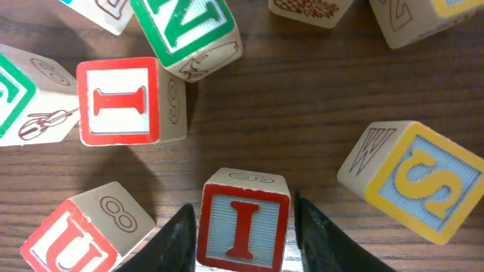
In the frame, the cube located at column 131, row 94 relative to the block located at column 409, row 170 is on the left.
In this shot, the vertical image direction of the cube located at column 131, row 94 with respect to the block located at column 409, row 170 is up.
